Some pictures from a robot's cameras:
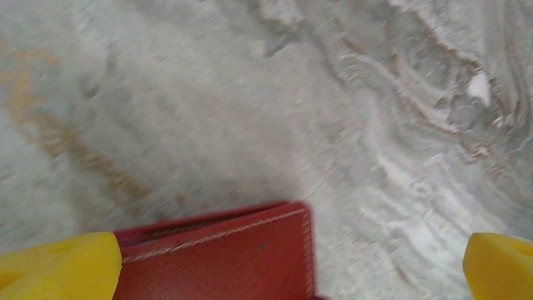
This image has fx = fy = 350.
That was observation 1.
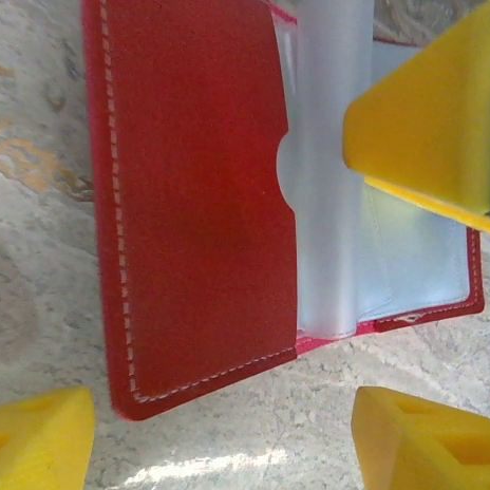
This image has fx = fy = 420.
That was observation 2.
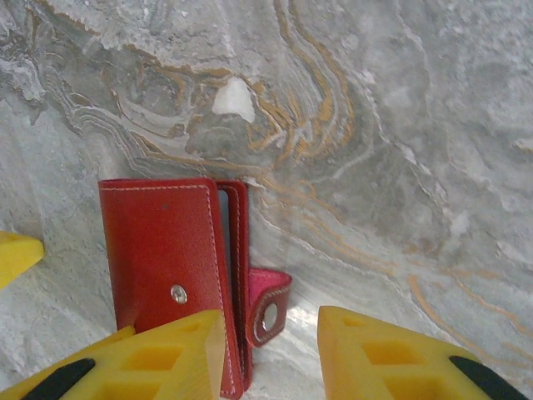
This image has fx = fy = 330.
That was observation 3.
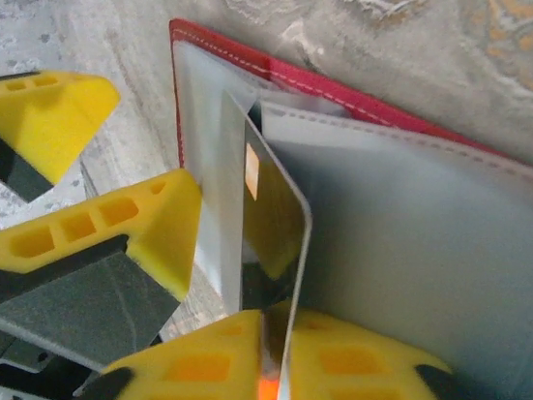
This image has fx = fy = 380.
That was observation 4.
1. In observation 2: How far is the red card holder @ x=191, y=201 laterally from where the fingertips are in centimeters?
The horizontal offset in the image from the tool tip to the red card holder @ x=191, y=201 is 0.8 centimeters left.
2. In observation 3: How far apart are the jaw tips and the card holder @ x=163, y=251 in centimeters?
The gap from the gripper tips to the card holder @ x=163, y=251 is around 7.3 centimeters.
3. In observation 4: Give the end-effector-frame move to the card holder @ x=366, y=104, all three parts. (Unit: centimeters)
The TCP reaches the card holder @ x=366, y=104 after a tool-frame translation of 1.7 centimeters right, 5.5 centimeters up and 0.0 centimeters forward.
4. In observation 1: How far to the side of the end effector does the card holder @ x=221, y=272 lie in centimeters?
The side-to-side move that centers the gripper on the card holder @ x=221, y=272 is 2.3 centimeters left.
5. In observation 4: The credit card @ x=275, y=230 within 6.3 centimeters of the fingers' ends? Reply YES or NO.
YES
